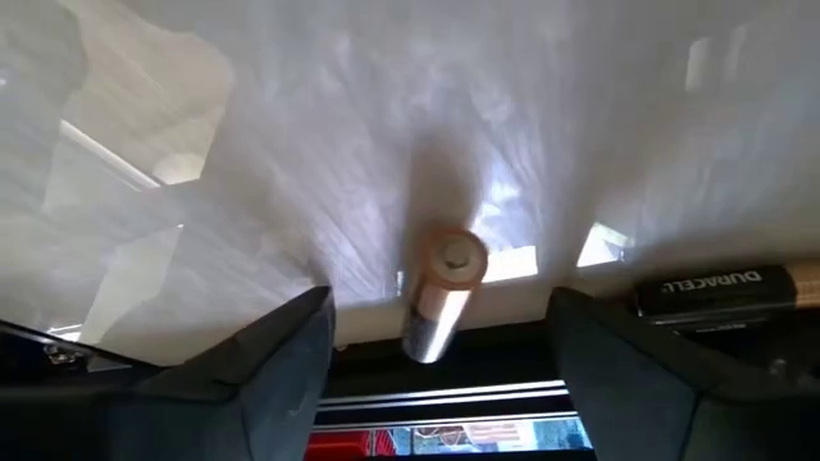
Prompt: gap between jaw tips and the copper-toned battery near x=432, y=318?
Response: 1 cm

